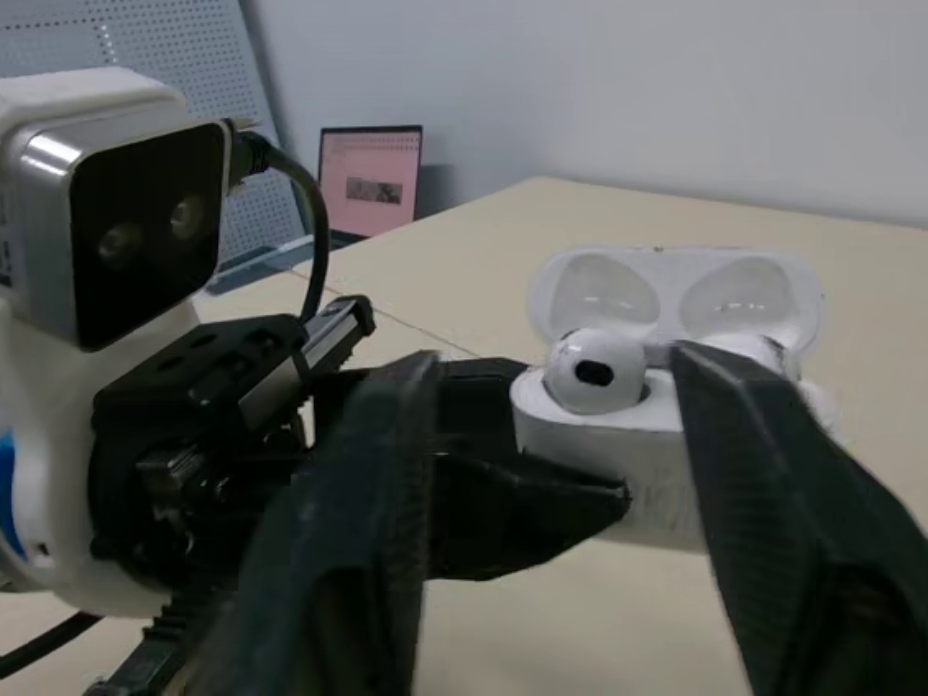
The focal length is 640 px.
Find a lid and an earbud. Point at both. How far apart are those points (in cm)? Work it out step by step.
Lid: at (659, 294), depth ≈ 12.2 cm
Earbud: at (597, 366), depth ≈ 11.4 cm
Gap across the image ≈ 1.8 cm
Depth gap = 12.2 − 11.4 = 0.8 cm
Straight-line distance = √(gap across the image² + depth gap²) = √(1.8² + 0.8²) = 2.0 cm
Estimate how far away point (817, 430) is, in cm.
7.1
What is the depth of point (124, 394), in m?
0.13
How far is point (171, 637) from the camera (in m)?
0.11
